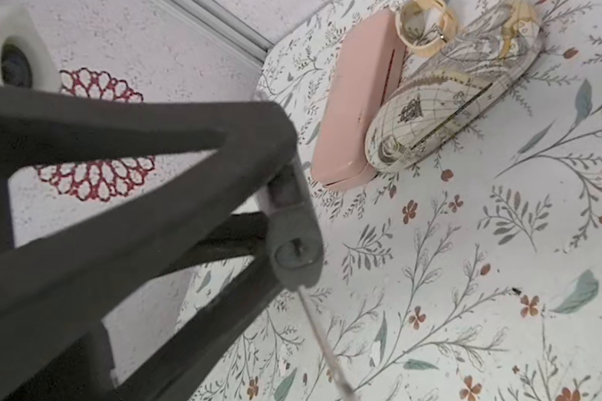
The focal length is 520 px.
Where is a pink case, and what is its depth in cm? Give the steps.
Location: (375, 52)
Endpoints: (337, 190), (384, 9)
Size in pixels = √((384 − 337)² + (190 − 9)²) = 187 px
Actual size ≈ 16.7 cm
Distance from the camera = focal length × actual size ÷ size in pixels = 520 × 16.7 ÷ 187 = 46.4 cm
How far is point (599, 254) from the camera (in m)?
0.259
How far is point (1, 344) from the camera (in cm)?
7.8
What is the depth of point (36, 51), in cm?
17.0
